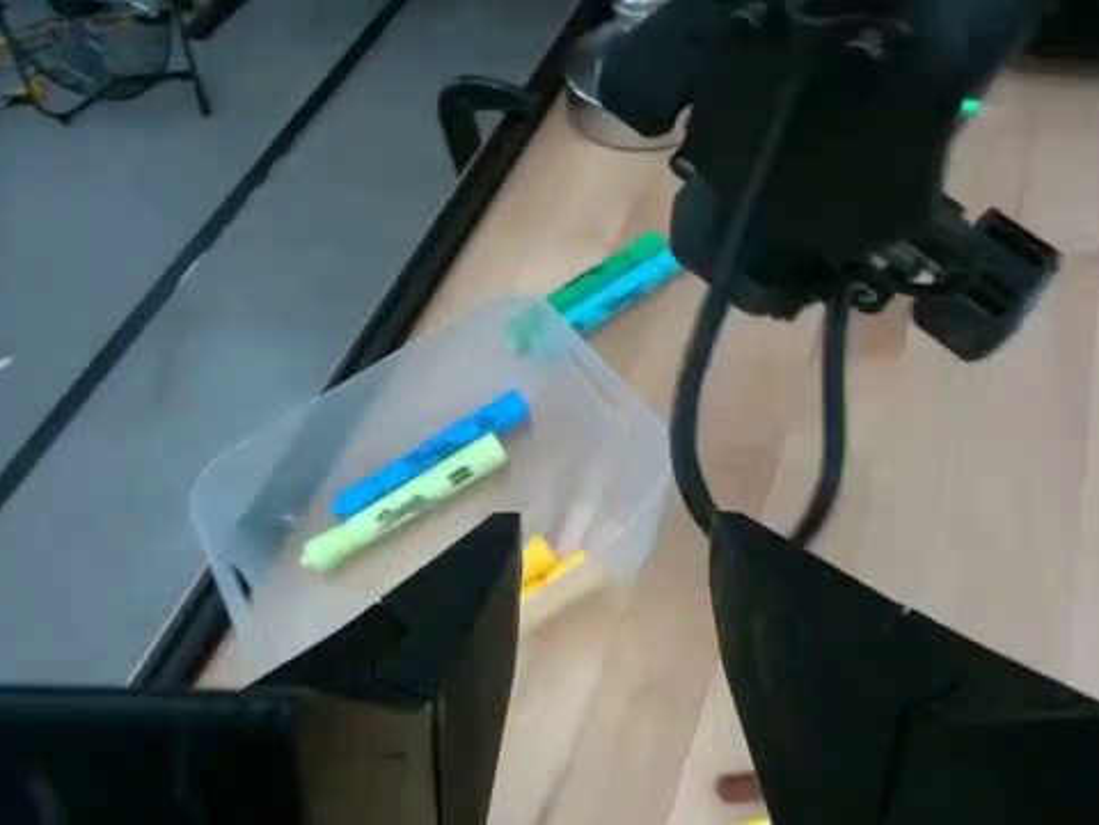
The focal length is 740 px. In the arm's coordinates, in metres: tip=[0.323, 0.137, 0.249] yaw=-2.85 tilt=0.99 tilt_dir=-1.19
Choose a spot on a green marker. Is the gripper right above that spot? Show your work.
Green marker: at (328, 551)
Going straight down, the gripper lands at: (644, 816)
Offset right in the picture: about -0.153 m
Offset up in the picture: about 0.126 m
Picture right, in the arm's axes = (cos(yaw), sin(yaw)) = (cos(-2.85), sin(-2.85)) = (-0.958, -0.287)
Picture up, in the arm's axes = (-sin(yaw), cos(yaw)) = (0.287, -0.958)
Move = offset right * picture right + offset up * picture up = -0.153 * (-0.958, -0.287) + 0.126 * (0.287, -0.958) = (0.183, -0.077) m
New position = tip + move = (0.323, 0.137) + (0.183, -0.077) = (0.506, 0.060) m
Length of the move = sqrt(0.183^2 + (-0.077)^2) = 0.199 m
Lined up (within 0.02 m)? 0.199 >= 0.02, so no
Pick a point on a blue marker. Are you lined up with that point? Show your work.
Blue marker: at (500, 415)
Going straight down, the gripper lands at: (644, 816)
Offset right in the picture: about -0.062 m
Offset up in the picture: about 0.199 m
Picture right, in the arm's axes = (cos(yaw), sin(yaw)) = (cos(-2.85), sin(-2.85)) = (-0.958, -0.287)
Picture up, in the arm's axes = (-sin(yaw), cos(yaw)) = (0.287, -0.958)
Move = offset right * picture right + offset up * picture up = -0.062 * (-0.958, -0.287) + 0.199 * (0.287, -0.958) = (0.117, -0.173) m
New position = tip + move = (0.323, 0.137) + (0.117, -0.173) = (0.440, -0.036) m
Length of the move = sqrt(0.117^2 + (-0.173)^2) = 0.209 m
Lined up (within 0.02 m)? 0.209 >= 0.02, so no
